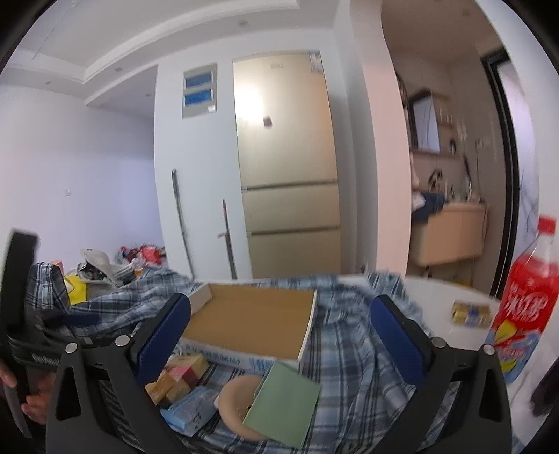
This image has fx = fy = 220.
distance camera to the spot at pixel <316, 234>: 116.5 cm.
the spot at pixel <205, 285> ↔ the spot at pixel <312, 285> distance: 25.0 cm.
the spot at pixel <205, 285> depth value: 44.3 cm.
